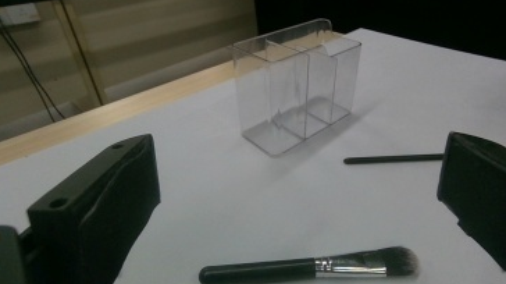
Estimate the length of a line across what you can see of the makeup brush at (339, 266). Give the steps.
Real size ≈ 14.2 cm
Endpoints: (199, 279), (416, 259)
Size in the image = √((416 - 199)² + (279 - 259)²) = 218 px
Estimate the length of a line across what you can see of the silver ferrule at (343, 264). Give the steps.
Real size ≈ 4.4 cm
Endpoints: (316, 264), (384, 264)
Size in the image = 384 - 316 = 68 px
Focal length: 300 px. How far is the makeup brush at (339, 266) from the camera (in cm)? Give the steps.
Distance = focal length · real size / size in the image = 300 · 14.2 / 218 = 19.5 cm
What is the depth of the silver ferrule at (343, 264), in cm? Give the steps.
Distance = focal length · real size / size in the image = 300 · 4.4 / 68 = 19.4 cm
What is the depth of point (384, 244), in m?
0.215
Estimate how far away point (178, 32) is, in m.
1.516
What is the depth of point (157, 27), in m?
1.433
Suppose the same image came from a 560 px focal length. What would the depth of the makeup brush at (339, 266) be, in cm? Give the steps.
Distance = focal length · real size / size in the image = 560 · 14.2 / 218 = 36.5 cm
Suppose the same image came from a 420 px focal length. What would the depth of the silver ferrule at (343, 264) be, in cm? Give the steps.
Distance = focal length · real size / size in the image = 420 · 4.4 / 68 = 27.2 cm
